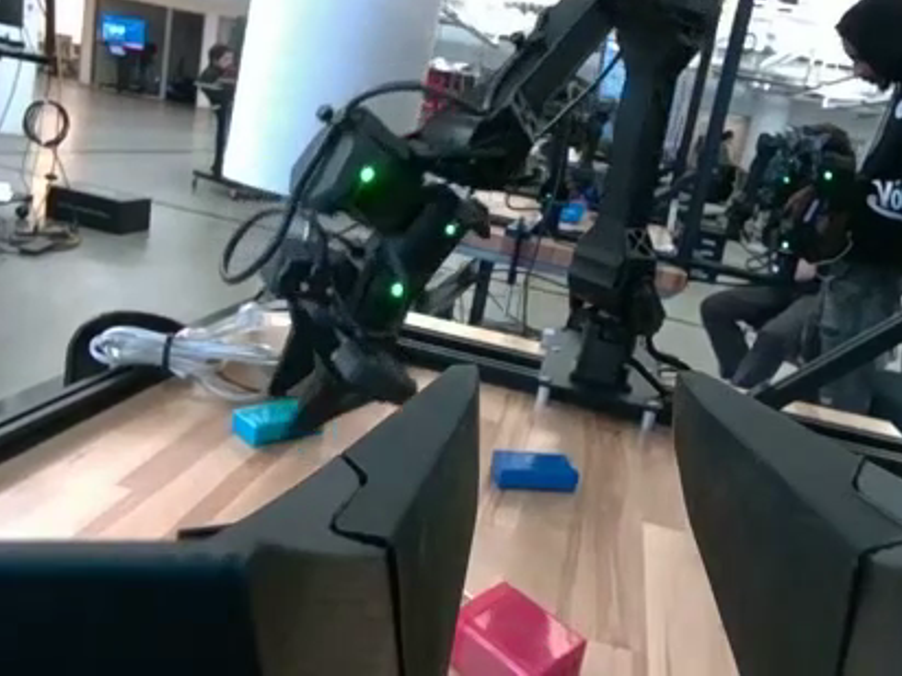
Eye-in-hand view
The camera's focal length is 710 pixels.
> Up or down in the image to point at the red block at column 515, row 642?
down
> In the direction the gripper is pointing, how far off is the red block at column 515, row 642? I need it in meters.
0.163
